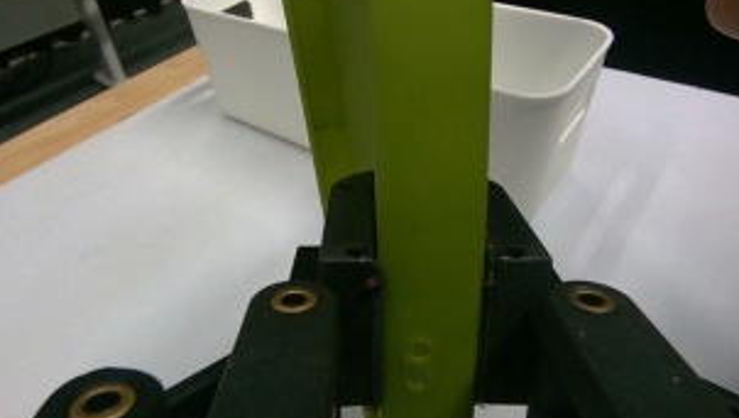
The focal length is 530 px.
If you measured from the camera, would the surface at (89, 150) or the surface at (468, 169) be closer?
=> The surface at (468, 169)
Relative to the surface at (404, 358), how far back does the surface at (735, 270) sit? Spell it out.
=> Twenty-one centimetres
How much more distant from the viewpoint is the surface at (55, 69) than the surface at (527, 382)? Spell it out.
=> One hundred eighty-three centimetres
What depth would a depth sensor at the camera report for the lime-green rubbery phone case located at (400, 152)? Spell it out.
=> Seven centimetres
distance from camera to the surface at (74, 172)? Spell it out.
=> Thirty-eight centimetres
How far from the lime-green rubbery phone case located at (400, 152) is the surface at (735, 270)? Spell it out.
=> Thirty centimetres
